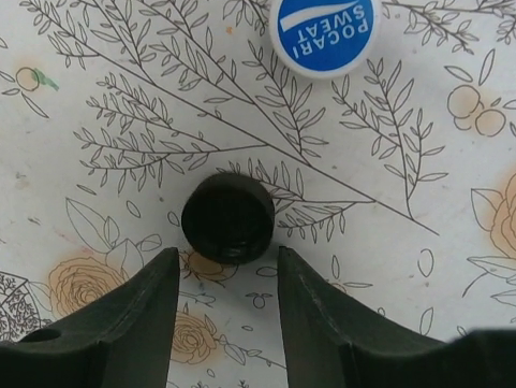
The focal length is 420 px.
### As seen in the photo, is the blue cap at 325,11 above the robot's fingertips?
Yes.

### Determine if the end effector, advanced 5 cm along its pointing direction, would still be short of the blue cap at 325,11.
No.

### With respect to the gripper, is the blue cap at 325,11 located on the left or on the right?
Right.

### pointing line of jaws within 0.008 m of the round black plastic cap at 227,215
No.

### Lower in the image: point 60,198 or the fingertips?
The fingertips.

